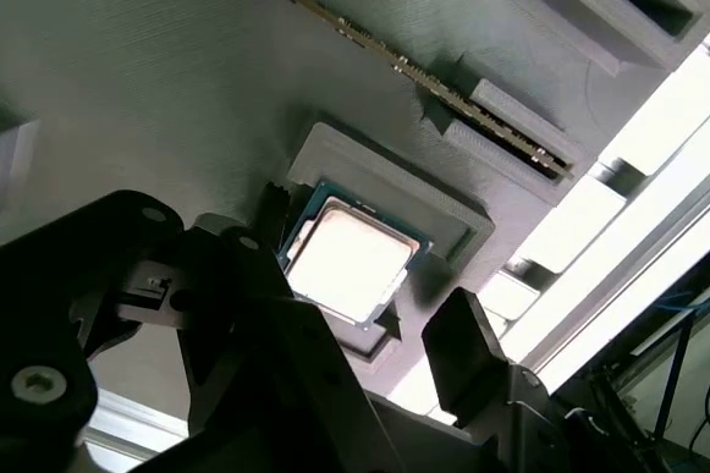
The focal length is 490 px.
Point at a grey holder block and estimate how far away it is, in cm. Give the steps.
Pixel: (458, 226)
Opposite edges: (303, 146), (480, 246)
Size in pixels = √((480 − 303)² + (246 − 146)²) = 203 px
Real size ≈ 5.8 cm
Distance = focal length × real size / size in pixels = 490 × 5.8 / 203 = 14.0 cm
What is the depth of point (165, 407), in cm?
19.6
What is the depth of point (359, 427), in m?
0.075
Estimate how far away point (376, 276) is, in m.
0.144
